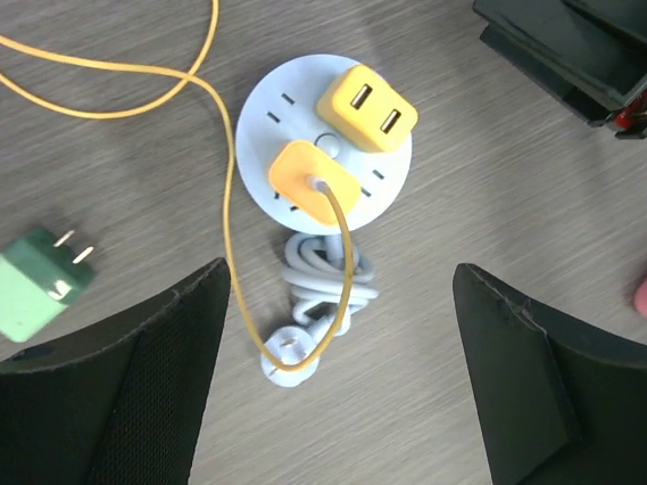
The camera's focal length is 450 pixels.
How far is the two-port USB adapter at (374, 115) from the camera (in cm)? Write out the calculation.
Real size ≈ 4.3 cm
Edge pixels: (333, 83), (404, 140)
Apparent size = √((404 - 333)² + (140 - 83)²) = 91 px
Depth = focal length × real size / apparent size = 450 × 4.3 / 91 = 21.3 cm
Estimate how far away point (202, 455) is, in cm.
29.5
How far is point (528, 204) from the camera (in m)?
0.326
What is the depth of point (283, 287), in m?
0.289
